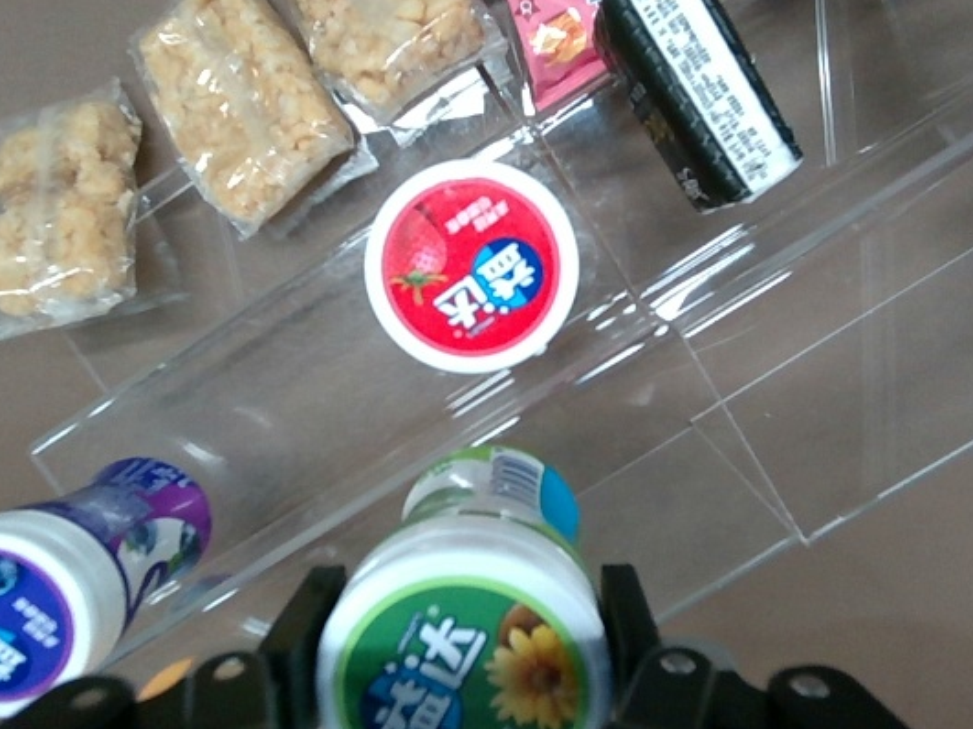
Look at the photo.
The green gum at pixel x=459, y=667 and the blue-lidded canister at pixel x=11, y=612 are 14.8 cm apart.
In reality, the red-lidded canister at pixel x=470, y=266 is 5.5 cm wide.
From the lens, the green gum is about 12.2 cm away.
